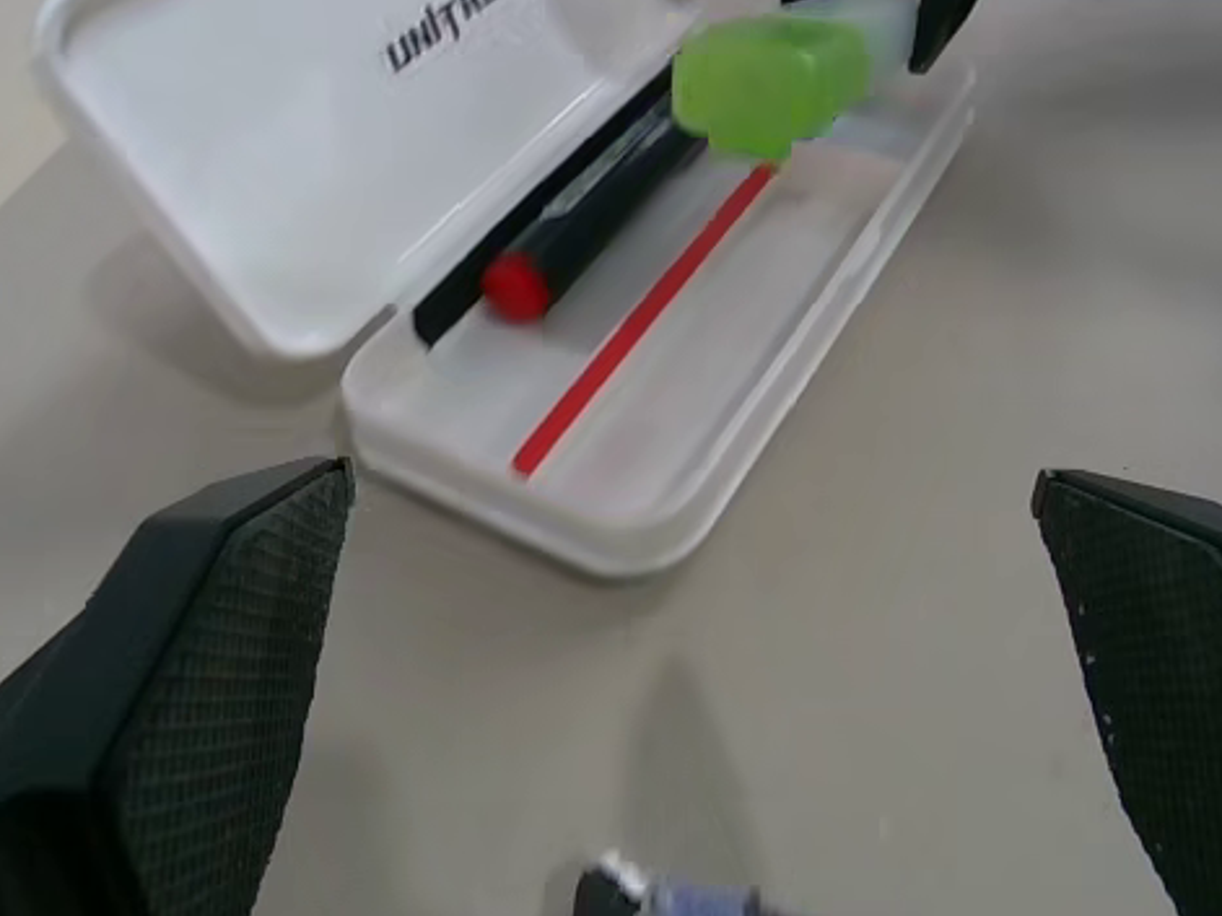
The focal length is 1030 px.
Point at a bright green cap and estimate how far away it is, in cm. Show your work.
Pixel: (761, 84)
Edges: (673, 86), (870, 86)
Apparent span = 870 − 673 = 197 px
Real span ≈ 4.0 cm
Distance from the camera = focal length × real span / apparent span = 1030 × 4.0 / 197 = 20.9 cm
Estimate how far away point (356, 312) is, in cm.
25.5
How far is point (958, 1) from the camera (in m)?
0.220
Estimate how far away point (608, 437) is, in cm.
23.4
